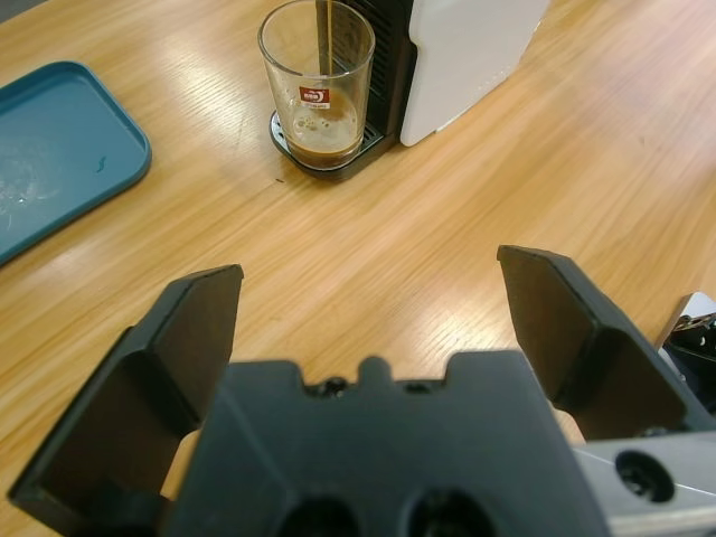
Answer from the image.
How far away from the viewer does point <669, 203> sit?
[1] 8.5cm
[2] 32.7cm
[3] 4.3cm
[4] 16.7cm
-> [2] 32.7cm
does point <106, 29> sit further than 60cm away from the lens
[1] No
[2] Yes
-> [1] No
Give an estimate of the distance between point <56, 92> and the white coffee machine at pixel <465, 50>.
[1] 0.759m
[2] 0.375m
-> [2] 0.375m
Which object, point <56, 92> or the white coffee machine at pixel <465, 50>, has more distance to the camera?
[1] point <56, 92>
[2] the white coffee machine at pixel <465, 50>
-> [1] point <56, 92>
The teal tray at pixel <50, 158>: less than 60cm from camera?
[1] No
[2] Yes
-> [2] Yes
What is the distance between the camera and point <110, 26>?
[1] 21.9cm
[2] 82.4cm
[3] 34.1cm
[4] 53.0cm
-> [3] 34.1cm
